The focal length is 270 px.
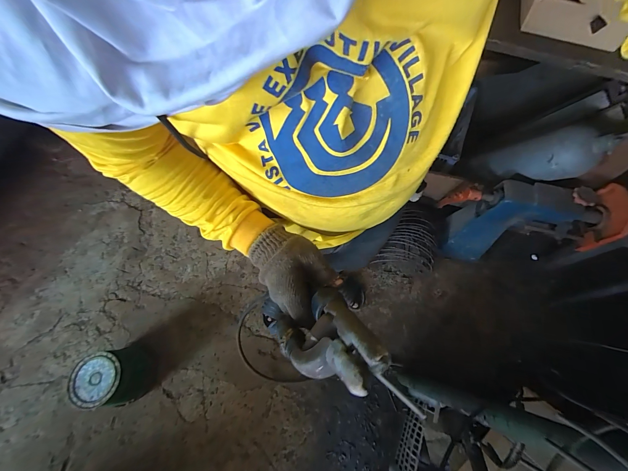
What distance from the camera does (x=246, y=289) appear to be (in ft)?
3.803

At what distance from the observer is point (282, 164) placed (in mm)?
266

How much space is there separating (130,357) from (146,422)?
0.816ft

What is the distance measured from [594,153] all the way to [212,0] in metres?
1.030

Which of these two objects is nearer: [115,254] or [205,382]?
[205,382]

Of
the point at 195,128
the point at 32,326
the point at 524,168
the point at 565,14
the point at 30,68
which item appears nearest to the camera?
the point at 30,68

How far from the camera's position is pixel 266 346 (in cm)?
106.9

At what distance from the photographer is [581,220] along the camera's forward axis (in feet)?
2.950

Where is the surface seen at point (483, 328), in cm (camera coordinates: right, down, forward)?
(67.3, 37.1, 108.7)

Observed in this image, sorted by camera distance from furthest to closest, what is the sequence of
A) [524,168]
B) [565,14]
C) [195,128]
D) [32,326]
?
[32,326], [524,168], [565,14], [195,128]

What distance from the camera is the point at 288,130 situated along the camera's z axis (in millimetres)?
244

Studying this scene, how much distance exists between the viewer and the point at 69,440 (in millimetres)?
925

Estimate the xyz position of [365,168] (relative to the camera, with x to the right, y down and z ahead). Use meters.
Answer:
(0.049, -0.062, 0.255)

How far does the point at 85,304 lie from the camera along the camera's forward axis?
3.562 ft

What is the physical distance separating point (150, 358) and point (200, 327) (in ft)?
0.624

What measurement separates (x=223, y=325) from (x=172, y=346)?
20.1cm

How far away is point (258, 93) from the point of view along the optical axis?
191mm

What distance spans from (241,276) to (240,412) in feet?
1.658

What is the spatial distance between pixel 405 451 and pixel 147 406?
891 millimetres

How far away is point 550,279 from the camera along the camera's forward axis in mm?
1113

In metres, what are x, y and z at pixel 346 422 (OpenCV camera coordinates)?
(0.117, 0.676, 0.990)

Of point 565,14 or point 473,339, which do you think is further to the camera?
point 473,339

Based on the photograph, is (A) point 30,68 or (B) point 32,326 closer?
(A) point 30,68
